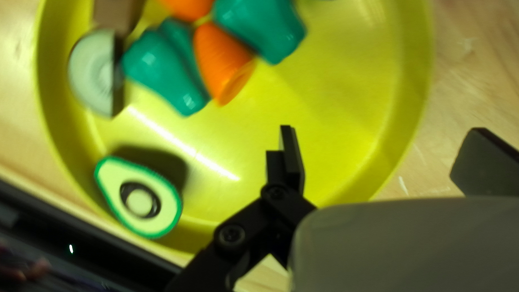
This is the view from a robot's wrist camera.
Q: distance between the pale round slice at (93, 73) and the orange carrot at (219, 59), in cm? 7.5
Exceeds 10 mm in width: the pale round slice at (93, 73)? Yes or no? Yes.
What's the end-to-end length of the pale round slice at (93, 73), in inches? 1.8
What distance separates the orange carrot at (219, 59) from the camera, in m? 0.166
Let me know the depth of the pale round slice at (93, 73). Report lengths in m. 0.168
